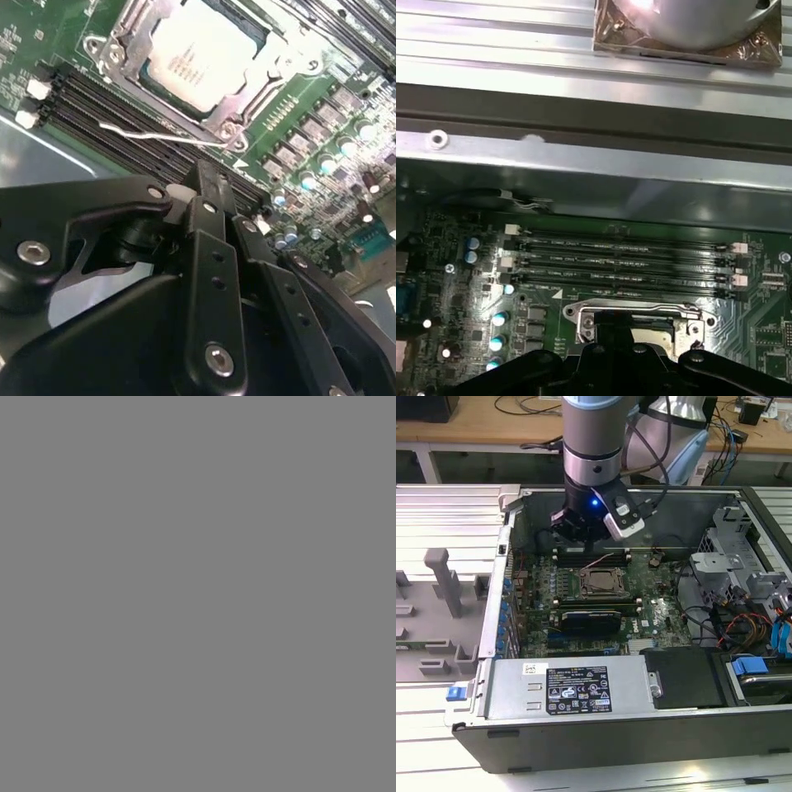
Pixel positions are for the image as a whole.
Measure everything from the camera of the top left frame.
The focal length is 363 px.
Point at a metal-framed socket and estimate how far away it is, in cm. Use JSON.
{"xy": [130, 25], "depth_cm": 17.0}
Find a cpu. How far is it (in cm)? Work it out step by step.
Pixel: (199, 57)
Edges: (158, 27), (240, 84)
Apparent size = √((240 − 158)² + (84 − 27)²) = 100 px
Real size ≈ 4.8 cm
Depth = focal length × real size / apparent size = 363 × 4.8 / 100 = 17.4 cm
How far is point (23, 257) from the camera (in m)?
0.068
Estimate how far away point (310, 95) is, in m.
0.187
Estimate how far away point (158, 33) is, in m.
0.170
